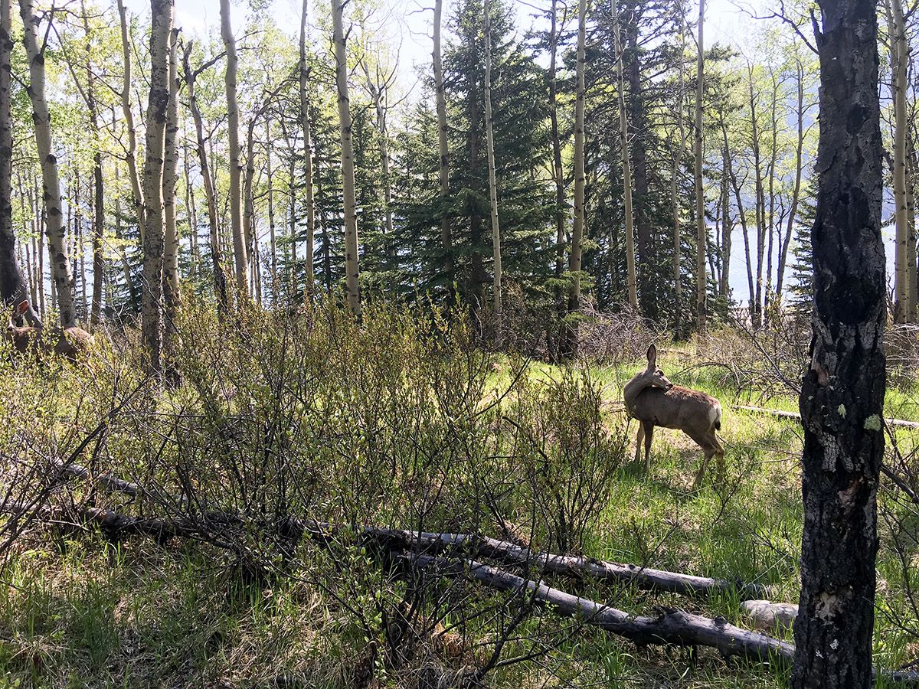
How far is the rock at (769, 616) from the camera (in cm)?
308.2
